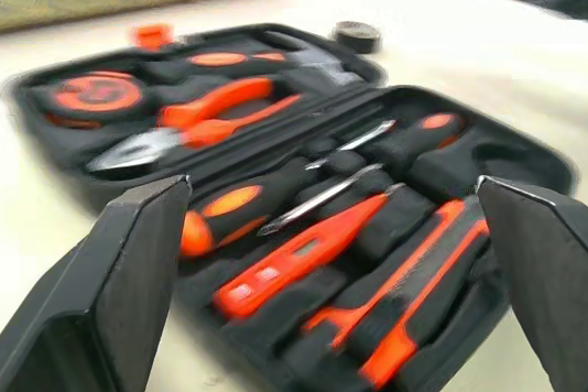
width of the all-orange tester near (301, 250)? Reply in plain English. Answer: I'd estimate 1.7 centimeters.
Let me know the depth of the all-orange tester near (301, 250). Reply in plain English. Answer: Close to 19.5 centimeters.
